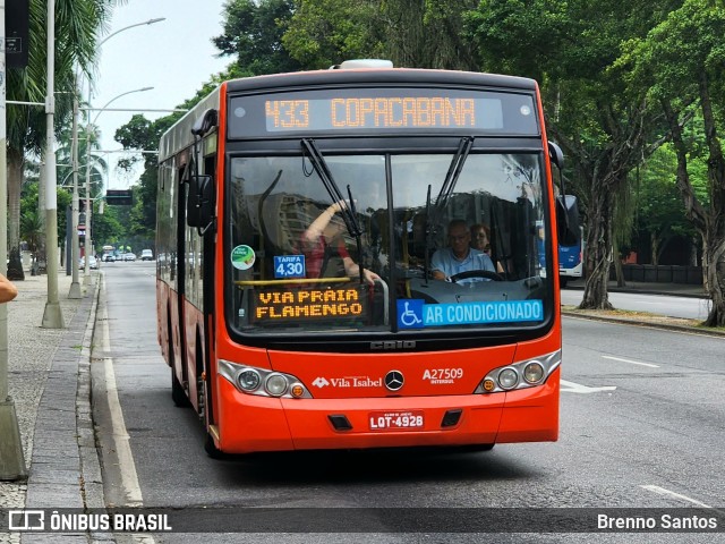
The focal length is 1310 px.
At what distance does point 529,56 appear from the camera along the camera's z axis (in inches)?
1211

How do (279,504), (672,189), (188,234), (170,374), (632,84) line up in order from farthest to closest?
(672,189), (632,84), (170,374), (188,234), (279,504)

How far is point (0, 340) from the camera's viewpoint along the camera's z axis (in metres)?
9.09

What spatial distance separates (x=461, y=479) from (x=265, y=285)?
1.99 metres

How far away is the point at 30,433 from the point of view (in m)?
10.9

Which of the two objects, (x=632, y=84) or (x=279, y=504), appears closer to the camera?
(x=279, y=504)

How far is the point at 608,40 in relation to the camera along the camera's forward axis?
29500mm

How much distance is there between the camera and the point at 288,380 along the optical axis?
8875 mm

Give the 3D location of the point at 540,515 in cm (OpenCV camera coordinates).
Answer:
(108, 148, 798)

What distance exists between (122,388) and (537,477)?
7985 mm

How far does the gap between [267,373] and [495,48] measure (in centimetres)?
2312

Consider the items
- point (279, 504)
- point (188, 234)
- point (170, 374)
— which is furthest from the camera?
point (170, 374)

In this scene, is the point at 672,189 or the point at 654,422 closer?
the point at 654,422

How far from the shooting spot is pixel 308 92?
9.35 metres

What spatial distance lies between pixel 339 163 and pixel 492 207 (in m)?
1.12

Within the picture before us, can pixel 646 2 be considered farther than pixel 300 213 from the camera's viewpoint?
Yes

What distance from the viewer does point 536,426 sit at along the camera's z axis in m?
9.15

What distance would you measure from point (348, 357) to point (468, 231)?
4.07ft

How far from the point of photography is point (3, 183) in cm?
920

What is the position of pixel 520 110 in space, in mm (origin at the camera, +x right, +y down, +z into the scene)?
(1150, -1175, 9555)

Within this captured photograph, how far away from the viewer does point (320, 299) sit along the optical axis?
895 centimetres

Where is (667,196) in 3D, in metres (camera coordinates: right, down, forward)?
(14.07, -3.47, 60.50)

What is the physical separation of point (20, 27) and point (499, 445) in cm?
513
